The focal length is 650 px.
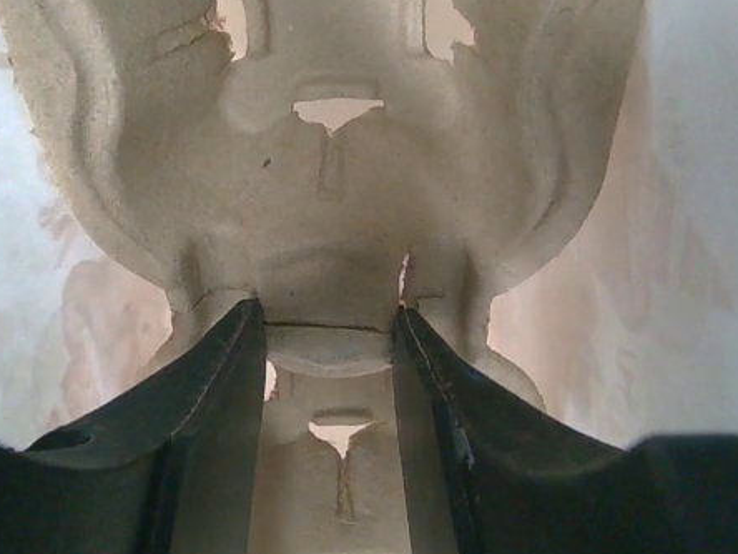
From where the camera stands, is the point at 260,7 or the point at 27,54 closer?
the point at 27,54

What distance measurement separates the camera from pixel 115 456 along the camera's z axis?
2.47 inches

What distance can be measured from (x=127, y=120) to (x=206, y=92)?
0.023 meters

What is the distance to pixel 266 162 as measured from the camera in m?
0.143

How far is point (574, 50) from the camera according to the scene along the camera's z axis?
0.113 m

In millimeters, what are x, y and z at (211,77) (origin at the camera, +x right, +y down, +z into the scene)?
(-34, -44, 139)

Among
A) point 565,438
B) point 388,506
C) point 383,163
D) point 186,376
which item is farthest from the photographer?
point 388,506

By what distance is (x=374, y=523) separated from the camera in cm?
16.7

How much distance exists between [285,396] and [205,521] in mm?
73

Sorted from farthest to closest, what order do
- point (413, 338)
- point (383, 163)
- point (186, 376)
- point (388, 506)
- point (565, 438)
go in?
point (388, 506) → point (383, 163) → point (413, 338) → point (186, 376) → point (565, 438)

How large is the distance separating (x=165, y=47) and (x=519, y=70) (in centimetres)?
6.9

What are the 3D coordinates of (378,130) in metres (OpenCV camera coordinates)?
(0.002, -0.033, 0.145)

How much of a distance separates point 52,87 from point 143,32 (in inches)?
0.79

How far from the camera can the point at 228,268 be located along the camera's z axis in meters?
0.140

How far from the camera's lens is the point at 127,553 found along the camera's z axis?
0.187 feet

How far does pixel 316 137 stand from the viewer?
0.144 metres

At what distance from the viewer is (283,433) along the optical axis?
0.525 ft

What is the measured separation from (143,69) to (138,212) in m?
0.029

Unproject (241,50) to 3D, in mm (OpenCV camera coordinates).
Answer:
(-29, -51, 142)

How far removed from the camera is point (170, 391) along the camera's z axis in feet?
0.301

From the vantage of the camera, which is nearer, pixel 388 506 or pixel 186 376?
pixel 186 376

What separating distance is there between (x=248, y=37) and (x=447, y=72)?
0.044 metres

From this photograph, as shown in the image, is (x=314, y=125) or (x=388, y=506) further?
(x=388, y=506)
